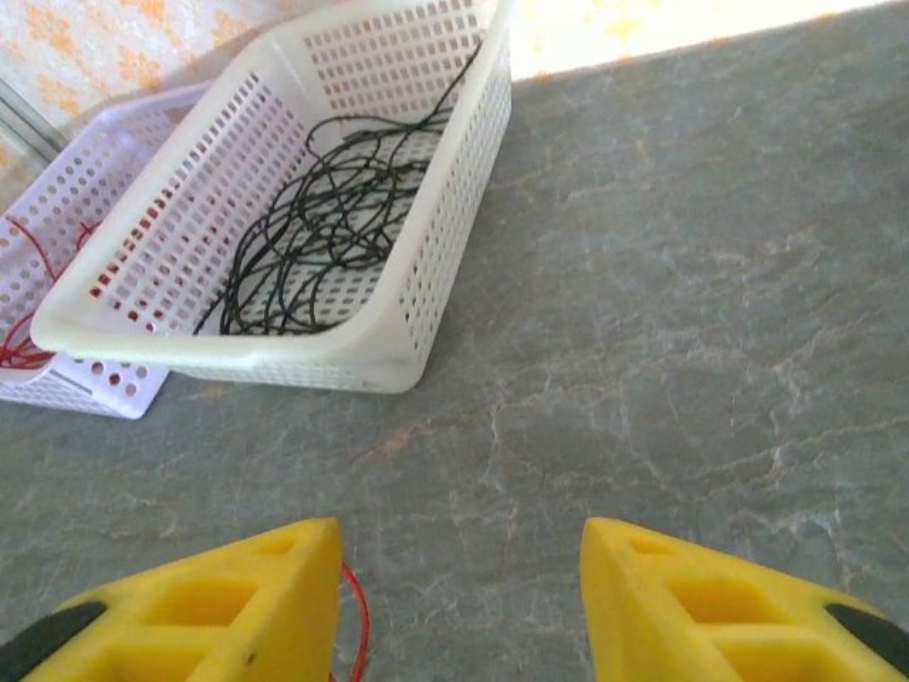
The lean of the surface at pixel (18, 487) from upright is 90 degrees.
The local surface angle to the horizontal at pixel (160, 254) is 74 degrees.
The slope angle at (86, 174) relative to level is 85 degrees.
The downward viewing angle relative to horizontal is 49 degrees.
